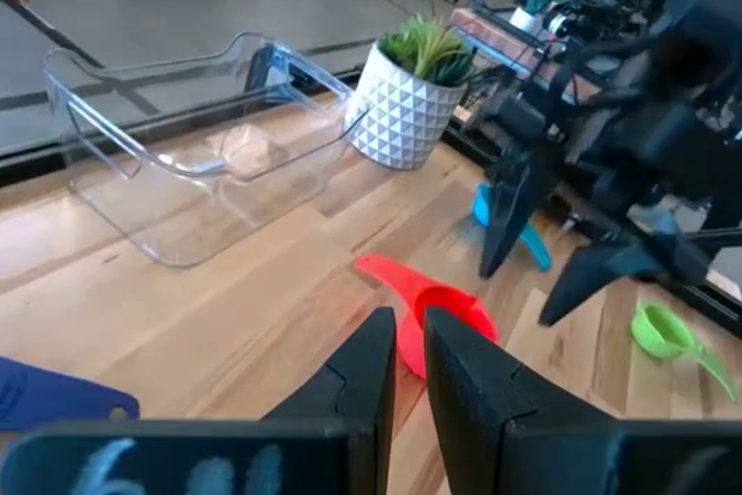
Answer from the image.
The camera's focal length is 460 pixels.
Suppose the picture is shown in a mirror. Does the basket at pixel x=190, y=175 then appear on the left? no
Is the claim 'the basket at pixel x=190, y=175 is not on the right side of the photo' correct? yes
